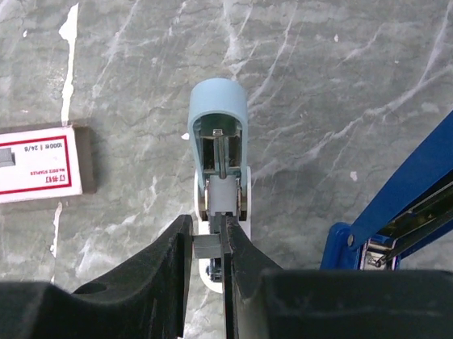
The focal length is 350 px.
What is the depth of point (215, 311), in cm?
19.1
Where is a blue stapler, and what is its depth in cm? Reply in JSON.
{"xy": [437, 165], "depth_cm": 11.0}
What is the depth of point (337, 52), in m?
0.19
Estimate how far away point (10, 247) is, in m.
0.20
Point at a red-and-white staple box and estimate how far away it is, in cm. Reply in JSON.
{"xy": [17, 166], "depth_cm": 18.2}
